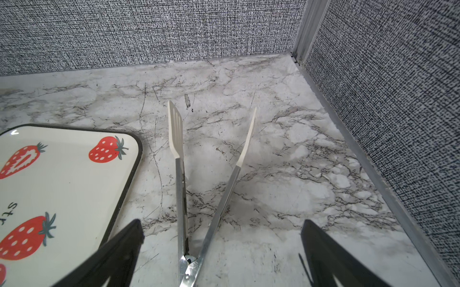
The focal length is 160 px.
lateral correction for the strawberry tray @ 62,178: 264mm left.
fingertip plane to the strawberry tray @ 62,178: 138mm.
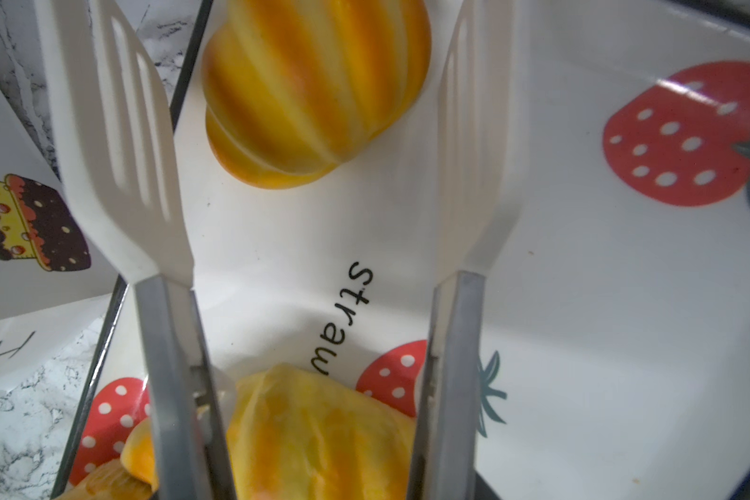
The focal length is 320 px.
lateral correction for the croissant: 12mm left.
fingertip plane to the croissant: 11mm.
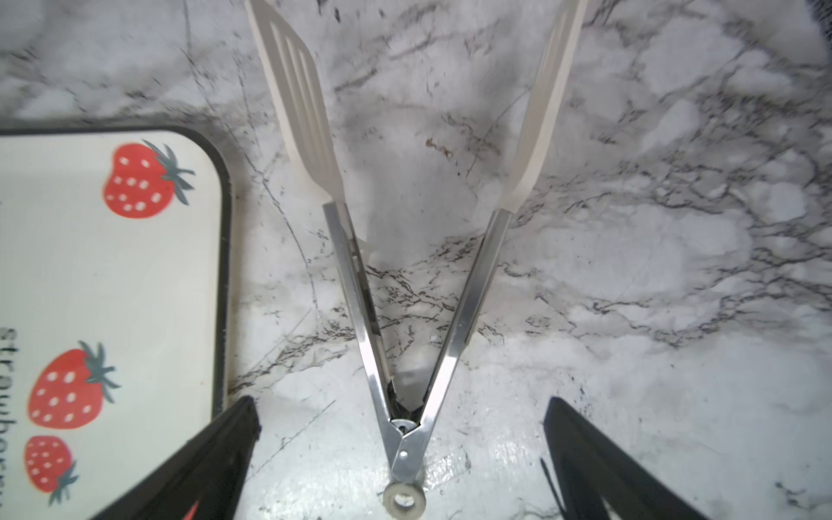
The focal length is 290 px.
lateral correction for the strawberry-print tray @ 134,279: 185mm left.
fingertip plane to the strawberry-print tray @ 134,279: 102mm.
